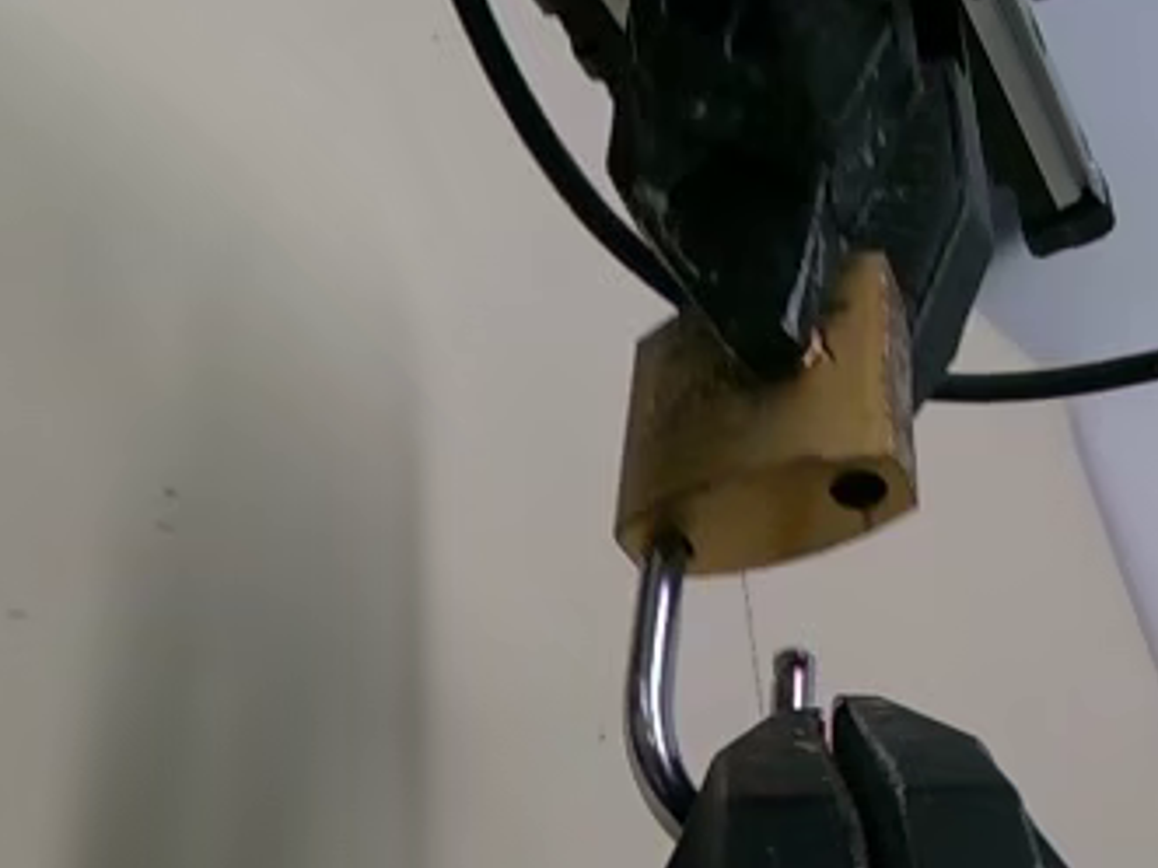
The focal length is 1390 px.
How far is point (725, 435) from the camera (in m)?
0.12
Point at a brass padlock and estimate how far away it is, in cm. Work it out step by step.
Pixel: (792, 467)
Edges: (622, 474), (908, 381)
Apparent size = √((908 - 622)² + (474 - 381)²) = 301 px
Actual size ≈ 2.6 cm
Distance from the camera = focal length · actual size / apparent size = 1390 · 2.6 / 301 = 12.0 cm
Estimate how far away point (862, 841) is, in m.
0.07
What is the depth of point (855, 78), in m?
0.12
